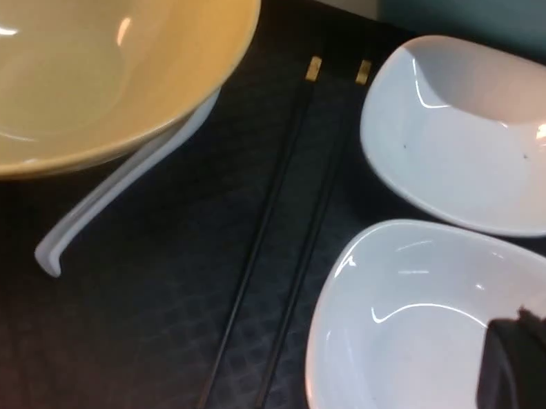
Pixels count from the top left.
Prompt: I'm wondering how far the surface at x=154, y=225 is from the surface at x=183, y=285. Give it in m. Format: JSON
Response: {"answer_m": 0.038}

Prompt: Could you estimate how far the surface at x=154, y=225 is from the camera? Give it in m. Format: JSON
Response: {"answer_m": 0.327}

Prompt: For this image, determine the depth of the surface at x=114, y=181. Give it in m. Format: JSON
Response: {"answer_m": 0.331}

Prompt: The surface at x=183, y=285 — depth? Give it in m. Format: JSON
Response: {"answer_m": 0.312}

